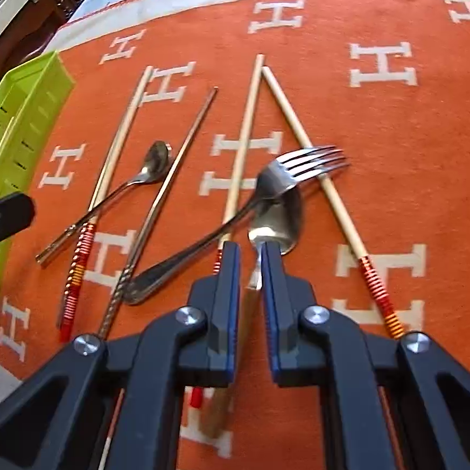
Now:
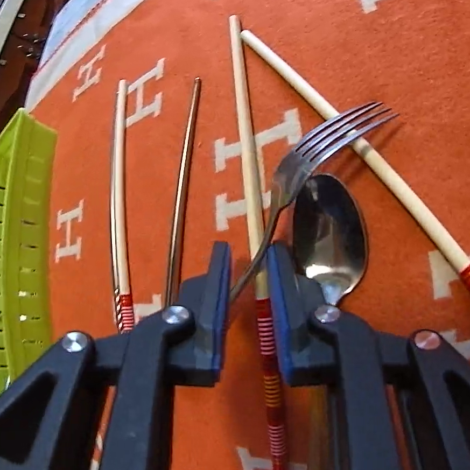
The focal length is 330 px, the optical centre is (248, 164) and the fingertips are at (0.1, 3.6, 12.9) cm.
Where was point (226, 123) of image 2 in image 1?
[230, 125]
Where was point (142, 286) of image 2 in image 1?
[120, 221]
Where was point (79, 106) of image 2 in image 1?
[105, 70]
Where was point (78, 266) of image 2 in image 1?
[62, 195]
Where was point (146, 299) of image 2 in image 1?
[120, 232]
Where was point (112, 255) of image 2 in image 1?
[94, 192]
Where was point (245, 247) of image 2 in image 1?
[218, 212]
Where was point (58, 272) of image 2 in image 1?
[39, 195]
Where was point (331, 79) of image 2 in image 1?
[311, 121]
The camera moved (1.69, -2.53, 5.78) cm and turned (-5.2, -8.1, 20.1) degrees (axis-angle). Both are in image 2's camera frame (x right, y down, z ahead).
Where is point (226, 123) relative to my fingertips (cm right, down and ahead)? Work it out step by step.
In image 1: (230, 125)
Lens distortion: small
Corrected for the turn = (230, 125) rotated by (5.2, 8.1, -20.1) degrees = (258, 95)
Disparity in x = 258 - 226 = 32 px
Pixels from centre = 258 - 248 = 10 px
Depth = (focal length * move right - pixels from centre * move ahead) / disparity = (330 * 1.69 - 10 * 5.78) / 32 = (557.7 - 57.8) / 32 = 499.9 / 32 = 15.6 cm
Right of the camera = (x - centre x) * depth / focal length = (226 - 248) * 15.6 / 330 = -1.0 cm
Down from the camera = (y - centre y) * depth / focal length = (123 - 164) * 15.6 / 330 = -1.9 cm
Offset = (right, down, depth) - fingertips = (-1.0, -1.9, 15.6) - (0.1, 3.6, 12.9) = (-1.1, -5.5, 2.7) cm
Between the fingers? no
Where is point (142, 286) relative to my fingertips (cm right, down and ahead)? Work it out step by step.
In image 1: (120, 221)
Lens distortion: large, but it has little effect on this depth
Corrected for the turn = (120, 221) rotated by (5.2, 8.1, -20.1) degrees = (192, 220)
Disparity in y = 220 - 286 = -66 px
Pixels from centre = 220 - 164 = 56 px
Depth = (focal length * move down - pixels from centre * move ahead) / disparity = (330 * (-2.53) - 56 * 5.78) / (-66) = (-834.9 - 323.68) / (-66) = -1158.58 / (-66) = 17.6 cm
Right of the camera ~ -6.2 cm
Down from the camera ~ 7.1 cm
Offset = (right, down, depth) - fingertips = (-6.2, 7.1, 17.6) - (0.1, 3.6, 12.9) = (-6.3, 3.5, 4.7) cm
Between the fingers? no
